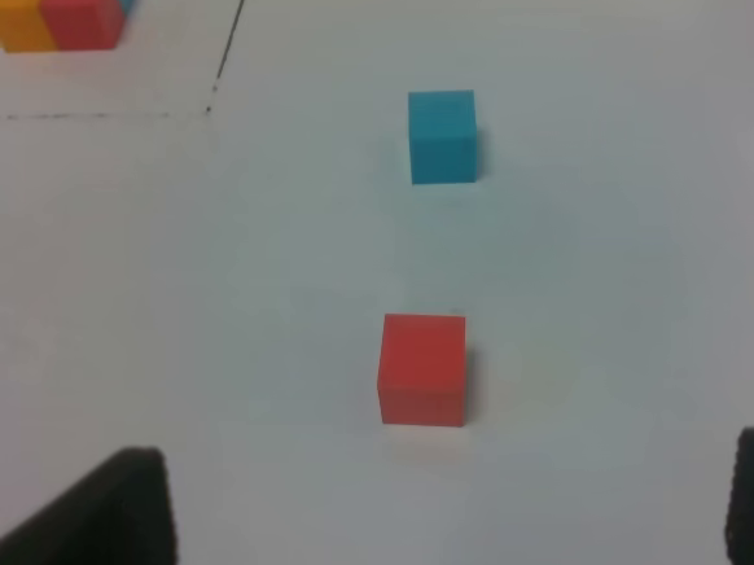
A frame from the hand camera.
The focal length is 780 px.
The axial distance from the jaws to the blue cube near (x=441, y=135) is 34.2 centimetres.
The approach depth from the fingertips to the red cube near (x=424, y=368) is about 20.7 centimetres.
